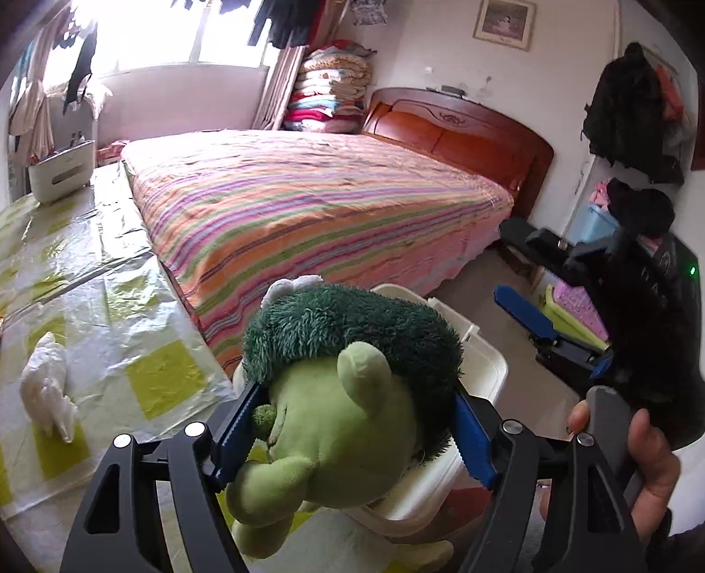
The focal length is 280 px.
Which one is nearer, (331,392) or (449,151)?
(331,392)

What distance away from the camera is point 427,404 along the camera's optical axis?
9.0 cm

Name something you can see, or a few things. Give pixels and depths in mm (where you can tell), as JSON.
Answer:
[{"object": "cream plastic bin", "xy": [484, 369], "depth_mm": 257}, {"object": "yellow-checked plastic sheet", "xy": [130, 320], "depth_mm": 187}, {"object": "crumpled white tissue", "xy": [47, 387]}]

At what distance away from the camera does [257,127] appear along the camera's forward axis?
239.0 cm

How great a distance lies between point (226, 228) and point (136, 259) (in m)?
0.13

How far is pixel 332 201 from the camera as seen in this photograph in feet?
1.62

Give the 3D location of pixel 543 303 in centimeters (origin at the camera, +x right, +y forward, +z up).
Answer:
(83.5, 99.0, -6.5)

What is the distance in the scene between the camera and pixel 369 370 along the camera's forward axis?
0.249 feet

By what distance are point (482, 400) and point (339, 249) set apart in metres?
0.40

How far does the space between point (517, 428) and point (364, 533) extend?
0.370ft

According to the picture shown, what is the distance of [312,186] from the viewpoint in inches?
21.66

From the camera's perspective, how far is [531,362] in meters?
1.01

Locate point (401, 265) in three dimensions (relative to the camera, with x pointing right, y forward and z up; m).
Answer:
(0.124, 0.684, 0.053)

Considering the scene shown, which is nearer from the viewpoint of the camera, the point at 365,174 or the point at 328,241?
the point at 328,241

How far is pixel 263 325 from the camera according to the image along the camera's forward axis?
0.10 meters

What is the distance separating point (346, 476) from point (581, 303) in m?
1.24

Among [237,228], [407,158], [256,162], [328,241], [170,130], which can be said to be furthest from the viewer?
[170,130]

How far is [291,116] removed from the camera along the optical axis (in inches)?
92.33
